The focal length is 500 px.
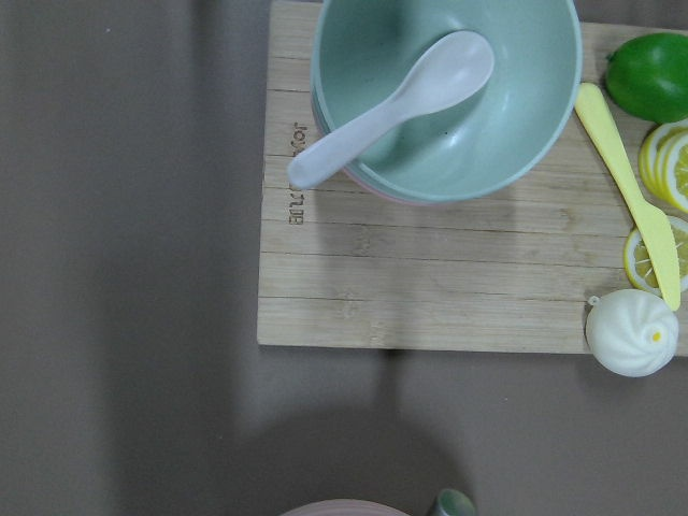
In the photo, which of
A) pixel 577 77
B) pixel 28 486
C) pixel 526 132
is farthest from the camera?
pixel 28 486

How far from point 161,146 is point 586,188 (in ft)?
1.001

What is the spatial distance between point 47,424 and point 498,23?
0.390m

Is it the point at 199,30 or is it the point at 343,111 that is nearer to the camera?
the point at 343,111

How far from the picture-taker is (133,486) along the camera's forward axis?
347 mm

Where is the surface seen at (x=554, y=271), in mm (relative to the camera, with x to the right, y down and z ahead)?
(151, 11, 359)

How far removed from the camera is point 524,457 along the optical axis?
1.191 ft

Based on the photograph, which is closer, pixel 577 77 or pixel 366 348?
pixel 577 77

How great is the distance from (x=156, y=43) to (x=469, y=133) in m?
0.226

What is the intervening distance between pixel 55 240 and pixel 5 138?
0.257 feet

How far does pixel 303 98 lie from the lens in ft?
1.136

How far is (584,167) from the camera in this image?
0.361 m

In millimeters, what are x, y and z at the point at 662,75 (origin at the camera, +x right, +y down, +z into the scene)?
(207, -118, 323)

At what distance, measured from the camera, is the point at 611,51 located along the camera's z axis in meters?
0.361

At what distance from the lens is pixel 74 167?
1.133 feet

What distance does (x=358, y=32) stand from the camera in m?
0.274

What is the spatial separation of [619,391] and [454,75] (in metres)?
0.261

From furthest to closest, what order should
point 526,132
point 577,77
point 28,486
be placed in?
point 28,486 > point 526,132 > point 577,77

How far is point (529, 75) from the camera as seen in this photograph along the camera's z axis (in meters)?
0.280

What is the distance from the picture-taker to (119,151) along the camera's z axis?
0.347 meters

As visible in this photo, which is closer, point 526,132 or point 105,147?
point 526,132

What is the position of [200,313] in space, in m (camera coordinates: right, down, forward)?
(-0.102, 0.040, 0.350)

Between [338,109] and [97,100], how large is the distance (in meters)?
0.187
